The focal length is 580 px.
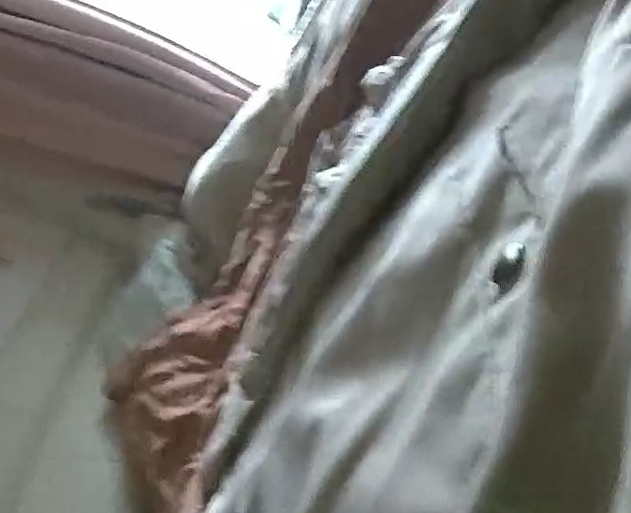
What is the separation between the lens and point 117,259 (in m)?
2.010

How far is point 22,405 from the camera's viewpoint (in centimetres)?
146.9

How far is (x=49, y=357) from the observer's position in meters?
1.630

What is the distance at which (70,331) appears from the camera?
172.9 cm

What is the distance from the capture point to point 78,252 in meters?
2.001

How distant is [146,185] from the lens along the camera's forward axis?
180.5cm

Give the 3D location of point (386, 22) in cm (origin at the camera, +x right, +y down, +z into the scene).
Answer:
(7.3, -30.7, 70.9)

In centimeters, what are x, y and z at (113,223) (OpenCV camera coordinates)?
(-69.4, -14.1, 190.5)

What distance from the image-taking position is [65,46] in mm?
1580

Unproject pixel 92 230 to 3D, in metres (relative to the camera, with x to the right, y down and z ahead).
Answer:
(-0.787, -0.124, 1.930)

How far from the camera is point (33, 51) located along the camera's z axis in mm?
1581

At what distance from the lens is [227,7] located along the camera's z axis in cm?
237.8
